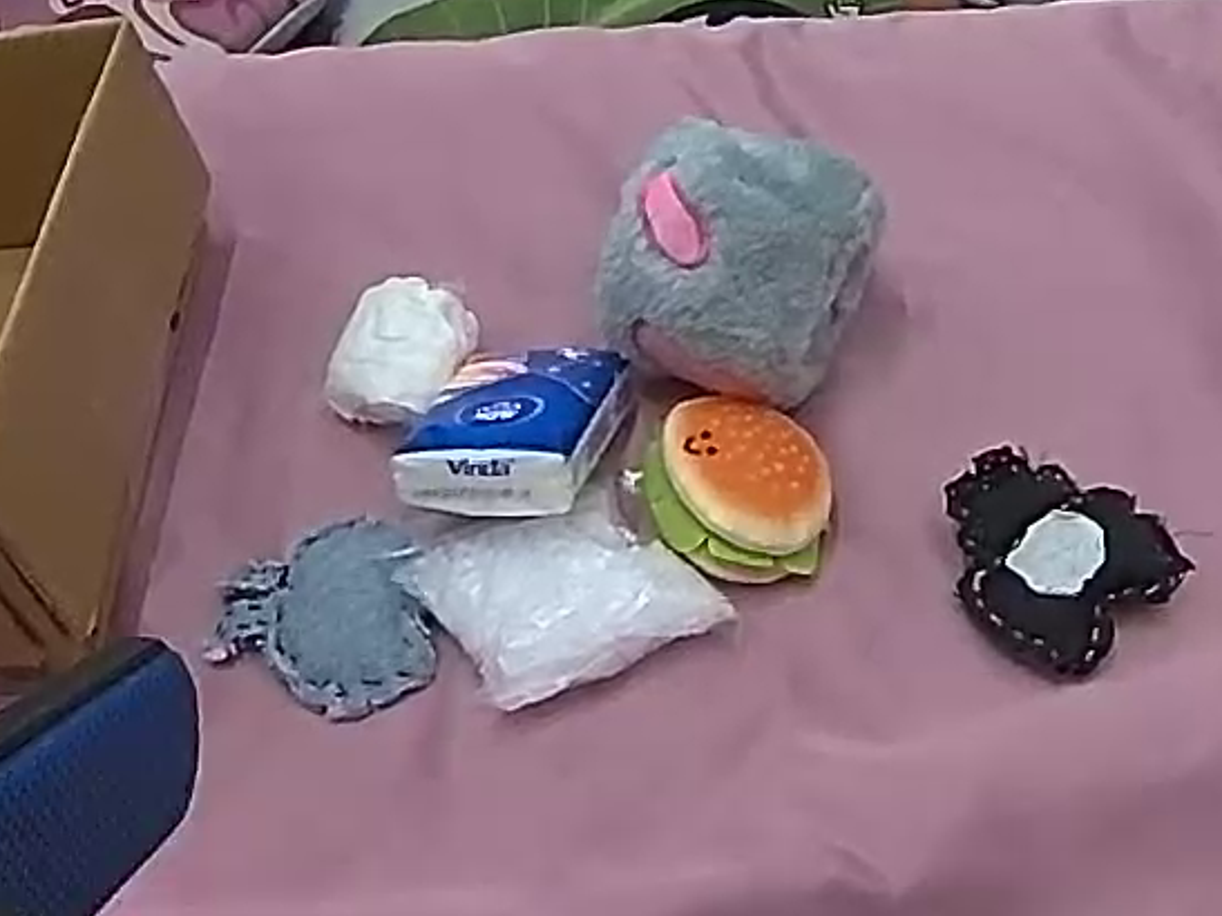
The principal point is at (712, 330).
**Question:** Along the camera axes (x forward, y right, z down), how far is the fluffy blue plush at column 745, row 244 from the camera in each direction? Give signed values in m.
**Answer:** (0.435, 0.004, -0.002)

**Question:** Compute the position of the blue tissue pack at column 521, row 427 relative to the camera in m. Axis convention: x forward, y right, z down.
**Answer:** (0.432, -0.054, 0.046)

